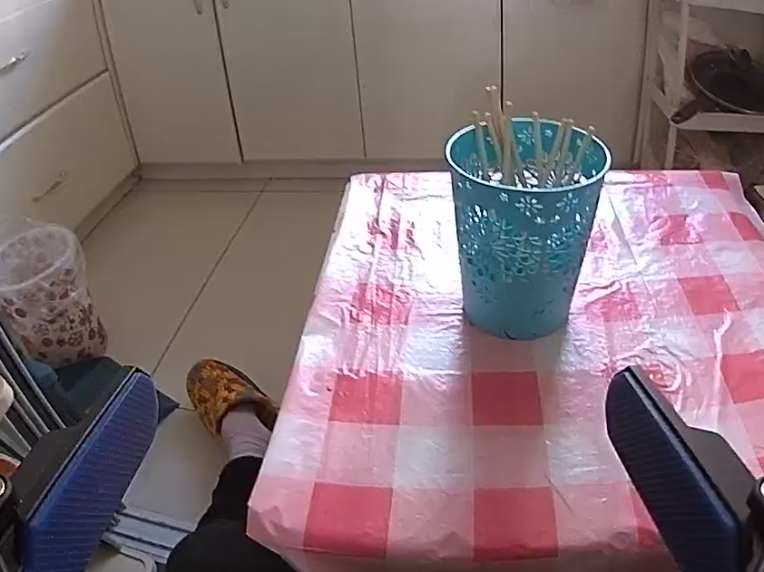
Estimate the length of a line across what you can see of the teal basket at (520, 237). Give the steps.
True span ≈ 10.7 cm
Edge pixels: (457, 231), (589, 236)
Span in pixels = √((589 − 457)² + (236 − 231)²) = 132 px
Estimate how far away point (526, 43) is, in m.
1.31
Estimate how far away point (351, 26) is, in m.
1.36
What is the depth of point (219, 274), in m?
1.32
